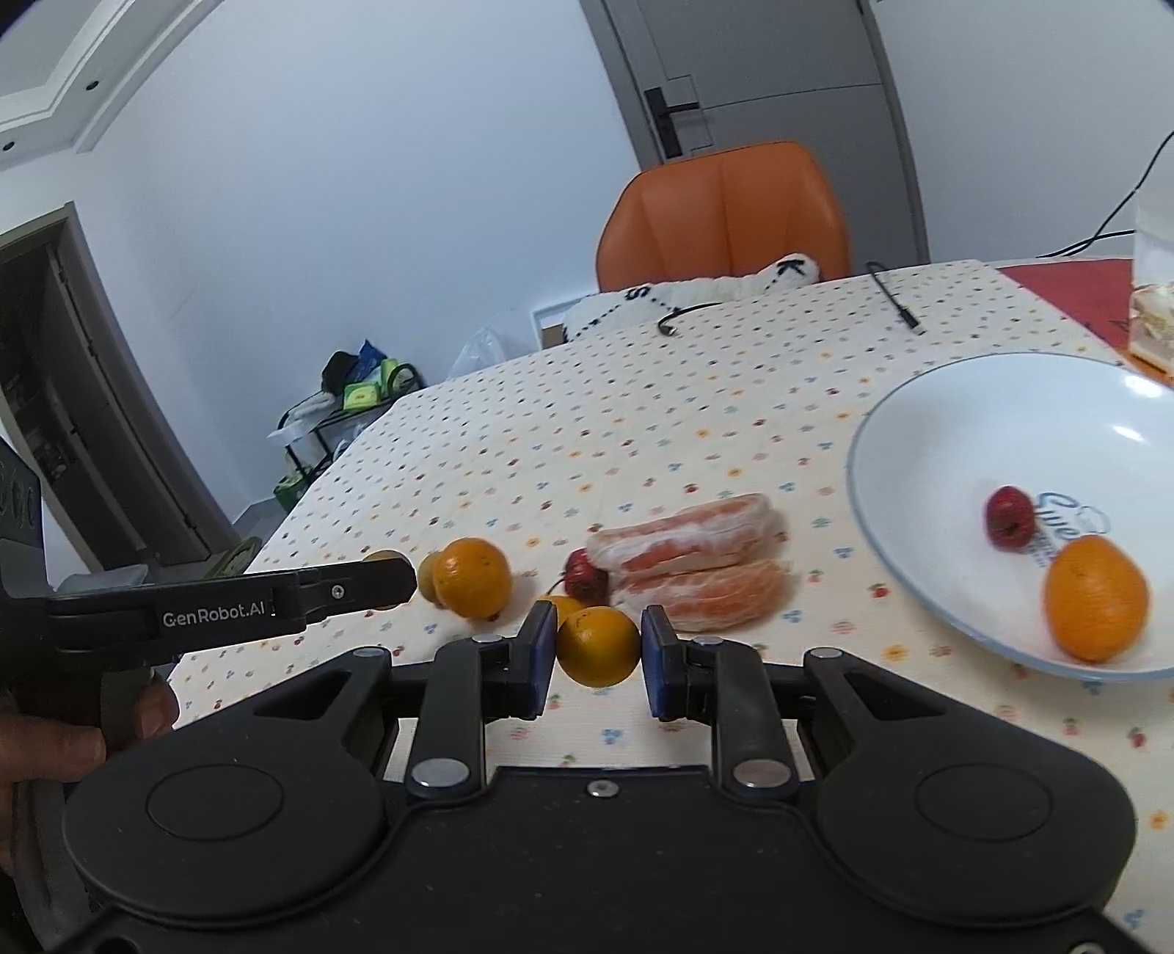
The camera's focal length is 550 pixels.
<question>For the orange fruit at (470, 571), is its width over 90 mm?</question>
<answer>No.</answer>
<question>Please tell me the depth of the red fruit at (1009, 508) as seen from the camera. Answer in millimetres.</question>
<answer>Approx. 172 mm.</answer>
